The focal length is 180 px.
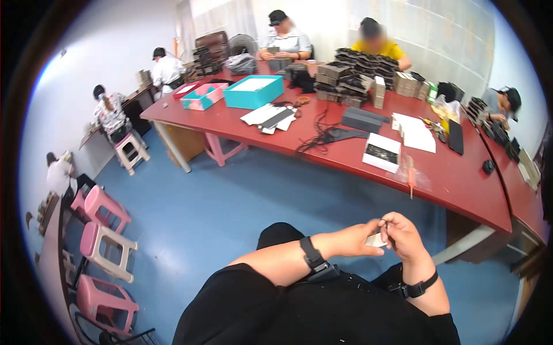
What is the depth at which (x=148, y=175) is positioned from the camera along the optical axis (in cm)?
144.9

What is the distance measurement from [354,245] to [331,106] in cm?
51.7

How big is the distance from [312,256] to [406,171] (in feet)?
1.070

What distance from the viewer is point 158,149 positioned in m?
1.720

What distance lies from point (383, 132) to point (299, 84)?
0.496m

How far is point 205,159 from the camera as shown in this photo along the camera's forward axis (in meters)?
1.633

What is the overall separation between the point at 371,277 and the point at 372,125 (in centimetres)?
81.5

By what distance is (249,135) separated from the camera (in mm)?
548

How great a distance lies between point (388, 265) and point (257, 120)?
1.090 metres

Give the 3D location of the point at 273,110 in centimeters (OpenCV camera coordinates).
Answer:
(-4.7, -24.3, 59.5)

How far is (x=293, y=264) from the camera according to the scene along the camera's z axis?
1.135ft

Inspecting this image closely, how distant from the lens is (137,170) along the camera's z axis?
145.8 cm

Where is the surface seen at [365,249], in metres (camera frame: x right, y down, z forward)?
(0.169, 0.150, 0.334)

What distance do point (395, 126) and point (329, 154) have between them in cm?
29.6

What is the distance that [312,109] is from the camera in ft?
2.038

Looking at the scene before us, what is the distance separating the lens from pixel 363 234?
1.120ft

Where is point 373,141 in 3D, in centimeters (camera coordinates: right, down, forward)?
(24.9, -11.0, 45.8)

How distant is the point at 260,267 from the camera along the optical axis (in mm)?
342
